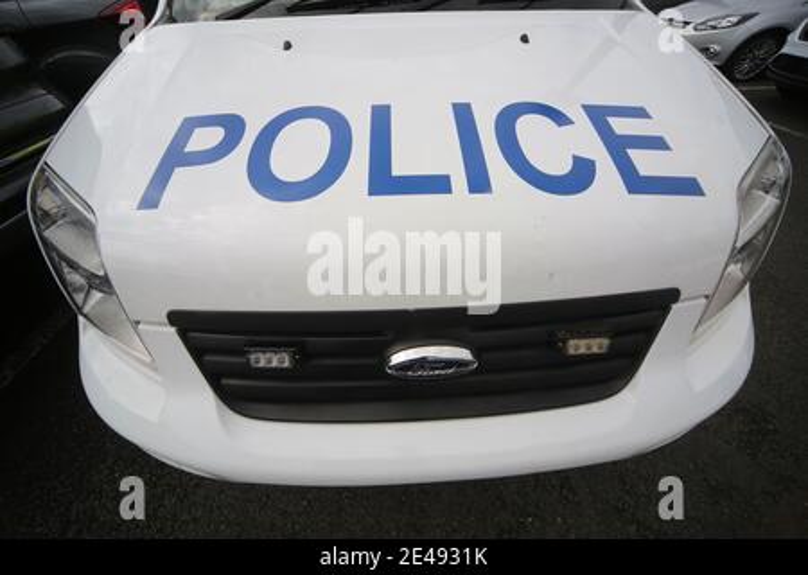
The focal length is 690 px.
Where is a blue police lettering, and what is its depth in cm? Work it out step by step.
Location: (419, 184)
Edge pixels: (160, 162), (693, 178)
Size in pixels = sqrt((693 - 160)^2 + (178 - 162)^2) = 533 px
Actual size ≈ 118.7 cm
Distance = focal length * actual size / size in pixels = 690 * 118.7 / 533 = 153.7 cm
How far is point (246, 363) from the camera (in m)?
1.55
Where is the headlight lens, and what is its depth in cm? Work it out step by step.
Location: (79, 259)
Edge pixels: (36, 175), (144, 360)
Size in pixels = sqrt((144 - 36)^2 + (360 - 175)^2) = 214 px
Actual size ≈ 49.5 cm
Distance = focal length * actual size / size in pixels = 690 * 49.5 / 214 = 159.6 cm
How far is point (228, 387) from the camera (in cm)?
160.1
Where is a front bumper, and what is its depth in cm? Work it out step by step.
Location: (413, 446)
Edge pixels: (117, 430), (742, 381)
Size in pixels = sqrt((742 - 117)^2 + (430 - 381)^2) = 627 px
Actual size ≈ 144.9 cm
Distance = focal length * actual size / size in pixels = 690 * 144.9 / 627 = 159.5 cm
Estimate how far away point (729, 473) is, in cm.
221.6
